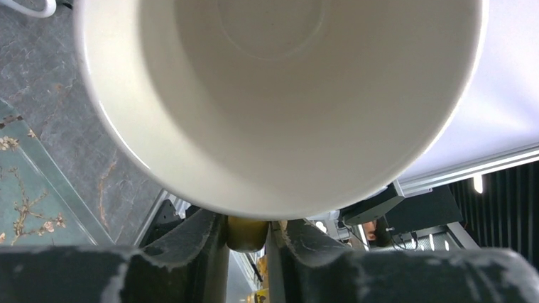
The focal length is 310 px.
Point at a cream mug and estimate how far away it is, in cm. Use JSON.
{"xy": [275, 86], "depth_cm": 11.5}
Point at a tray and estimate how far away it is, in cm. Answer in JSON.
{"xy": [14, 205], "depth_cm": 33.7}
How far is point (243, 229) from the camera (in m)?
0.105
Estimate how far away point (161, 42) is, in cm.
10.0
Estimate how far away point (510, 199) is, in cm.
312.0
